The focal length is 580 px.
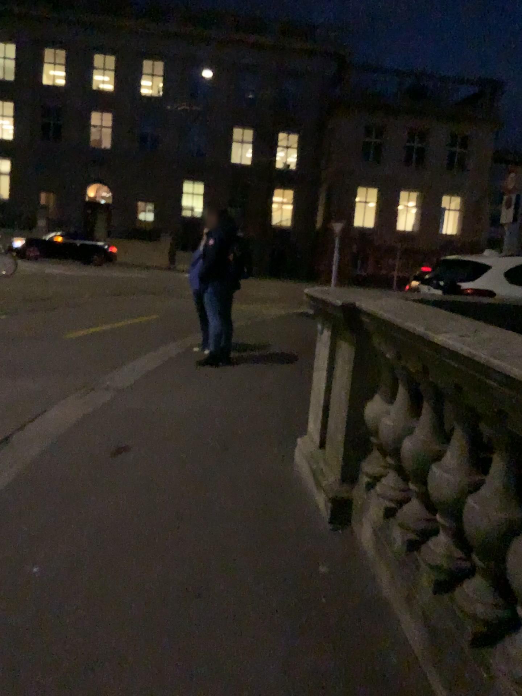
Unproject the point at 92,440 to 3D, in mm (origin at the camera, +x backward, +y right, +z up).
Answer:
(-3713, -1067, -637)

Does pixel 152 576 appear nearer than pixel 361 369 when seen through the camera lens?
Yes

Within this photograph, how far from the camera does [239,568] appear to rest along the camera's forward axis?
2354 millimetres

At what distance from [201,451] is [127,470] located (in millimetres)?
533

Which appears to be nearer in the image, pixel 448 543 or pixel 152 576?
pixel 448 543

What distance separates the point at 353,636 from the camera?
1.98 metres

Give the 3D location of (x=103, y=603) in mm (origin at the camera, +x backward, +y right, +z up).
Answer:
(-2068, -556, -933)

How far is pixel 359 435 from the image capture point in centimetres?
267

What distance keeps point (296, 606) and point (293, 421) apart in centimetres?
230

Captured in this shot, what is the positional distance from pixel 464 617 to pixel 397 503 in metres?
0.63

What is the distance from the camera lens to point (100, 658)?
180 centimetres

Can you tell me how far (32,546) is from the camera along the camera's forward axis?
2.43 m

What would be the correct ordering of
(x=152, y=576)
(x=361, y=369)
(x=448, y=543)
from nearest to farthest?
1. (x=448, y=543)
2. (x=152, y=576)
3. (x=361, y=369)

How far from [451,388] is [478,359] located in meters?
0.41

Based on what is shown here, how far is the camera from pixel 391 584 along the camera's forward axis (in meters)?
2.13

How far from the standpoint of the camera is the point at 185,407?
4.63 metres

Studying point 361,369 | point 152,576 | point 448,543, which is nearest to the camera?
point 448,543

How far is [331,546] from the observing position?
8.42ft

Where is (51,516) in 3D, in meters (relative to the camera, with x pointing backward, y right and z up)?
(-2.69, -0.96, -0.81)

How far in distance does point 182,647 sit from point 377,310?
4.50 ft

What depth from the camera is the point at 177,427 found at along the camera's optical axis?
4105 mm

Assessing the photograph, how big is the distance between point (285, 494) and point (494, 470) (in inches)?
63.2
